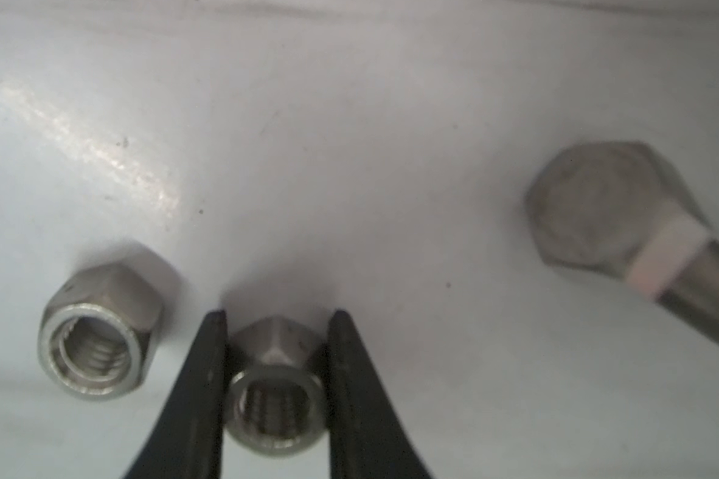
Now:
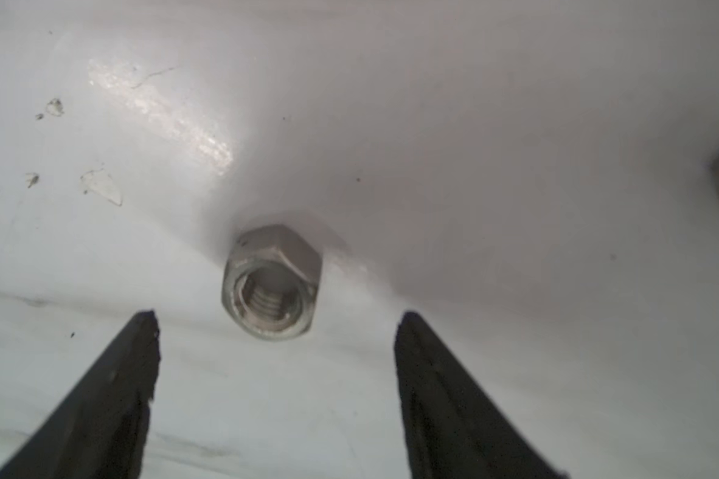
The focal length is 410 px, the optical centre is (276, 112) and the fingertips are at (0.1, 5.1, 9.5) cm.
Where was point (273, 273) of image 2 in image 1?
[99, 322]
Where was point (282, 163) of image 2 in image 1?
[118, 194]
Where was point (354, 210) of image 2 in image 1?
[198, 244]
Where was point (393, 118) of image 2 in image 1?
[236, 145]
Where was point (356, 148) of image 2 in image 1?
[198, 176]
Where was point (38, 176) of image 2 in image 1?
out of view
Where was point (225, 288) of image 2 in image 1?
[42, 342]
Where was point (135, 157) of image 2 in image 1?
out of view
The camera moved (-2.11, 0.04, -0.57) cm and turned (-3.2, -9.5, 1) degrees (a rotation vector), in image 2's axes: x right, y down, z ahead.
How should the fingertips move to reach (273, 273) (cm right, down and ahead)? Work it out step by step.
Match in image 1: (99, 322)
Lens distortion: small
Corrected for the turn = (99, 322) rotated by (3.2, 9.5, -1) degrees = (181, 286)
Disparity in x = 181 - 273 = -92 px
Pixels from centre = 181 - 276 = -95 px
Depth = (focal length × move right - pixels from centre × move ahead) / disparity = (410 × (-2.11) - (-95) × (-0.57)) / (-92) = (-865.1 - 54.15) / (-92) = -919.25 / (-92) = 10.0 cm
Right of the camera ≈ -0.1 cm
Down from the camera ≈ 3.7 cm
Offset = (right, down, depth) - fingertips = (-0.1, 3.7, 10.0) - (0.1, 5.1, 9.5) = (-0.2, -1.4, 0.5) cm
Between the fingers? maybe
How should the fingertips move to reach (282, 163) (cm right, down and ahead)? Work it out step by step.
Match in image 1: (118, 194)
Lens distortion: small
Corrected for the turn = (118, 194) rotated by (3.2, 9.5, -1) degrees = (194, 169)
Disparity in x = 194 - 282 = -88 px
Pixels from centre = 194 - 276 = -82 px
Depth = (focal length × move right - pixels from centre × move ahead) / disparity = (410 × (-2.11) - (-82) × (-0.57)) / (-88) = (-865.1 - 46.74) / (-88) = -911.84 / (-88) = 10.4 cm
Right of the camera = (x - centre x) × depth / focal length = (282 - 276) × 10.4 / 410 = 0.2 cm
Down from the camera = (y - centre y) × depth / focal length = (163 - 112) × 10.4 / 410 = 1.3 cm
Offset = (right, down, depth) - fingertips = (0.2, 1.3, 10.4) - (0.1, 5.1, 9.5) = (0.1, -3.8, 0.9) cm
Between the fingers? no
